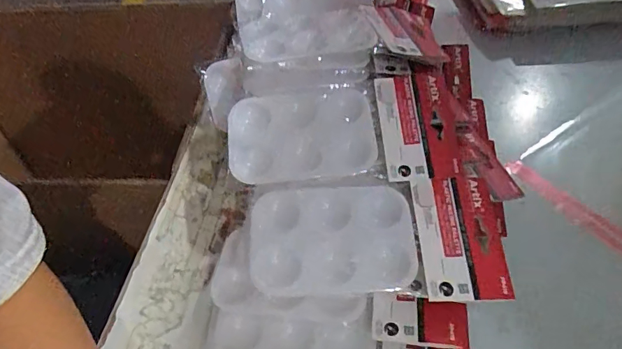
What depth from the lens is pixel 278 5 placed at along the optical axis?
531 mm

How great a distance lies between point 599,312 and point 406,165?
0.650ft

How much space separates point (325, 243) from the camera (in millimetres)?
344

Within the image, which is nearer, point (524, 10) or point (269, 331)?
point (269, 331)

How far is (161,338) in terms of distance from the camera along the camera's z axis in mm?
375

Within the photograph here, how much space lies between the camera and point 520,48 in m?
0.715

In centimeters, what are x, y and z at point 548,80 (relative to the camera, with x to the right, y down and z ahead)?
(32.7, -13.0, 62.1)

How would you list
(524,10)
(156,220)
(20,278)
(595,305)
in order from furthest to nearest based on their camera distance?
(524,10) > (156,220) > (595,305) > (20,278)

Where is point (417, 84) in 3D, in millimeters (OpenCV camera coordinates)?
(96, -81, 405)

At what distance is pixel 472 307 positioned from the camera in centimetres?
37.1

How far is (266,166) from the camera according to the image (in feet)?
1.234

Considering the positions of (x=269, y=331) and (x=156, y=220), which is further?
(x=156, y=220)

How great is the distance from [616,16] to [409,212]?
47.9 cm

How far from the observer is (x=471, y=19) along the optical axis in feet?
2.332

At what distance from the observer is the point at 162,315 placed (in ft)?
1.283

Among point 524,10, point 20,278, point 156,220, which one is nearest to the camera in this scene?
point 20,278

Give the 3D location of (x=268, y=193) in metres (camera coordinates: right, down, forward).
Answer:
(-0.035, 0.015, 0.361)

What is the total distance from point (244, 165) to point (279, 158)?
0.100 ft

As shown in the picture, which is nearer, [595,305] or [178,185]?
[595,305]

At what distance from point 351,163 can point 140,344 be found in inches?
9.12

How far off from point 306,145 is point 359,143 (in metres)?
0.045

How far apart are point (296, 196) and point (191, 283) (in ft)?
0.456

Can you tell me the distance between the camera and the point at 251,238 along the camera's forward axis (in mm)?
350
